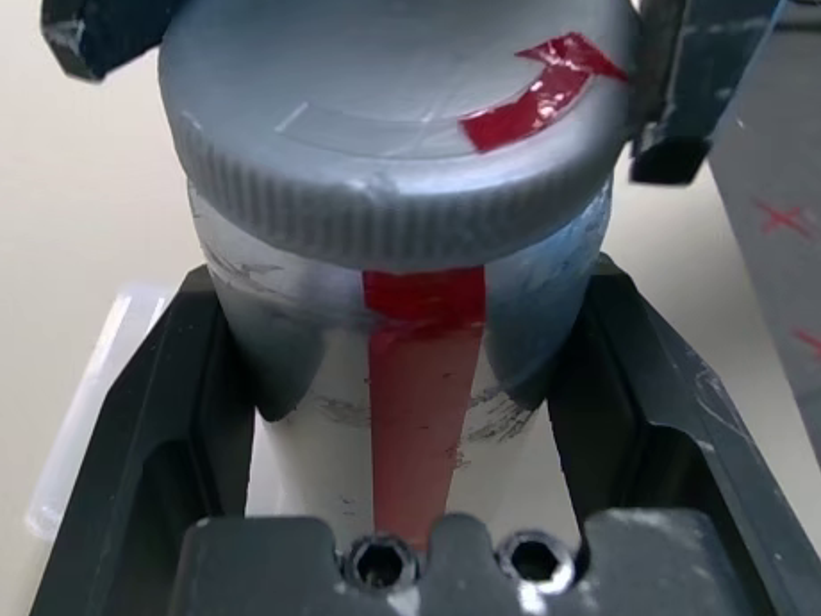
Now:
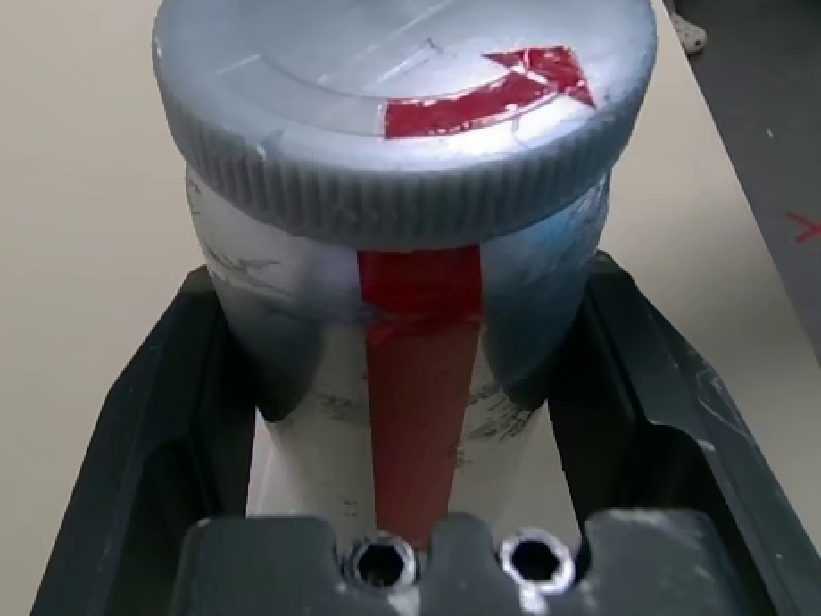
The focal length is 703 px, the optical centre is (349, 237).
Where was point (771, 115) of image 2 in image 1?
[743, 104]
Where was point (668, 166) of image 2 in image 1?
hidden
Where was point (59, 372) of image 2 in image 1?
[23, 342]
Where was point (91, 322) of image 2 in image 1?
[58, 292]
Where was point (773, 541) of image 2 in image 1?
on the gripper
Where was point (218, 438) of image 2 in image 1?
on the gripper
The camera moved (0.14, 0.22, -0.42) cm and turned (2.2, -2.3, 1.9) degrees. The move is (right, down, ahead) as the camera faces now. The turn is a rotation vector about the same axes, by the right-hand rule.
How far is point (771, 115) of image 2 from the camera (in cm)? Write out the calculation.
In image 1: (743, 104)
Lens distortion: small
Corrected for the turn = (743, 104) rotated by (-2.2, 2.3, -1.9) degrees = (774, 115)
Shift in x = 774 - 771 = 3 px, too small to triangulate
Depth by eye: about 126.8 cm
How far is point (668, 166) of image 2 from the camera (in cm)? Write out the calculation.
In image 1: hidden, so can't triangulate
Depth by eye: about 37.9 cm
